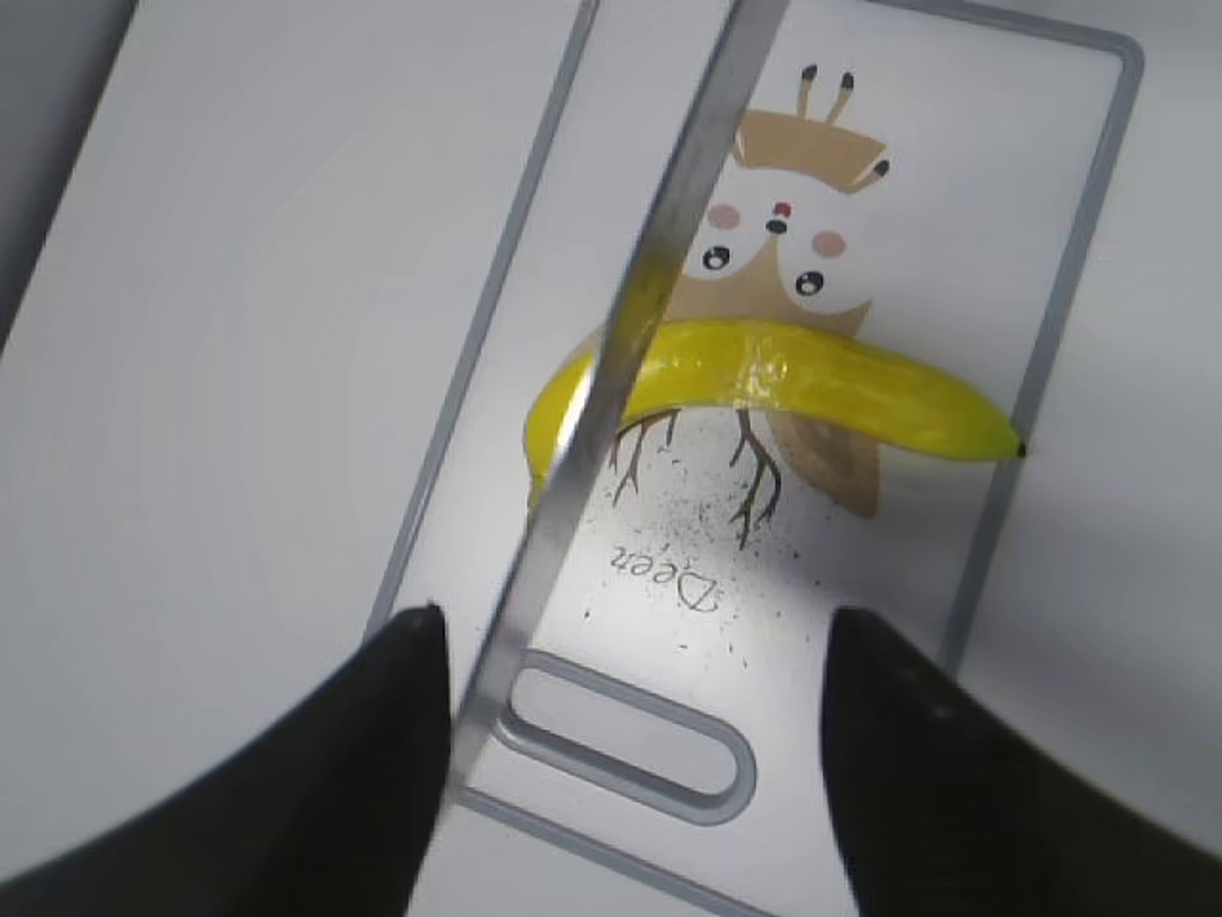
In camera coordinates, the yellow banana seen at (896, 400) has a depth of 13 in.
